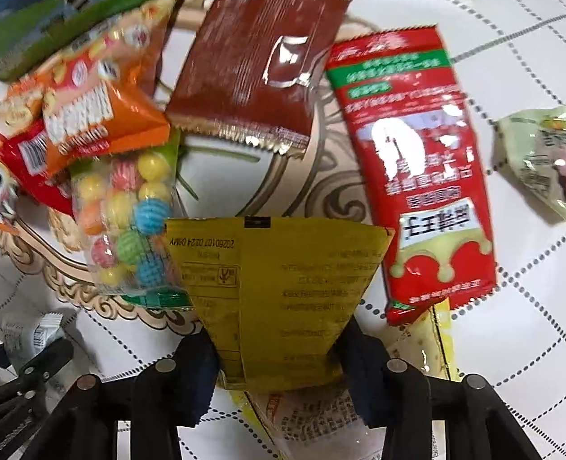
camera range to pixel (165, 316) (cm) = 14.2
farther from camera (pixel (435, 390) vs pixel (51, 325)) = pixel (51, 325)
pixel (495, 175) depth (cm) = 10.5
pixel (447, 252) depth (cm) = 11.4
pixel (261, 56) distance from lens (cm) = 10.9
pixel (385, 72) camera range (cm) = 10.6
